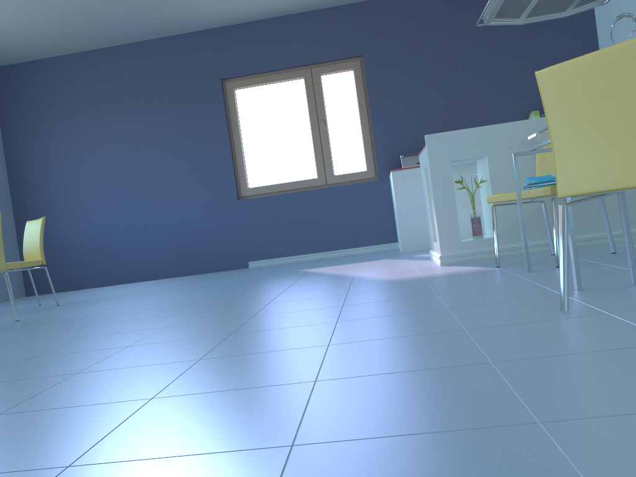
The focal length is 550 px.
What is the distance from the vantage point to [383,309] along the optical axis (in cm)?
207

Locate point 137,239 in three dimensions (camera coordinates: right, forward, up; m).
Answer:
(-1.91, 5.84, -0.01)

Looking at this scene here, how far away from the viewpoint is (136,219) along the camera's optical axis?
583 centimetres

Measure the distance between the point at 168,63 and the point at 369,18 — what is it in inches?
83.7

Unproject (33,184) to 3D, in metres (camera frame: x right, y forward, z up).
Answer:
(-3.07, 5.94, 0.59)

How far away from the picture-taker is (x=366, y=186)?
5571 millimetres

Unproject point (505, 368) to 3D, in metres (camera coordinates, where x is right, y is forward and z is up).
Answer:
(0.39, 1.15, -0.27)

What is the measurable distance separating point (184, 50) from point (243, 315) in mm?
4157

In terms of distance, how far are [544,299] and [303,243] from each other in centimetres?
393

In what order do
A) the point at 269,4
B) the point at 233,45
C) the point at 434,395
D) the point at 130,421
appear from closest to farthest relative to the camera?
the point at 434,395 → the point at 130,421 → the point at 269,4 → the point at 233,45

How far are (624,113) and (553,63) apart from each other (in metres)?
4.42

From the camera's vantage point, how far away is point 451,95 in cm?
545

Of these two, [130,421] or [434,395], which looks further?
[130,421]

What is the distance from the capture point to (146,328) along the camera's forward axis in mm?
2410

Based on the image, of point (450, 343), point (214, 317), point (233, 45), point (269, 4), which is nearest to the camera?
point (450, 343)

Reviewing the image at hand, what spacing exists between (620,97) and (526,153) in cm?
112

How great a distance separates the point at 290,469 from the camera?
0.81m

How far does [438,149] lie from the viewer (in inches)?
131

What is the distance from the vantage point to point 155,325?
8.09 ft

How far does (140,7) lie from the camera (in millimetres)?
4959

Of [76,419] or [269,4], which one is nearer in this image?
[76,419]

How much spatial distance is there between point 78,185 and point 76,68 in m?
1.24
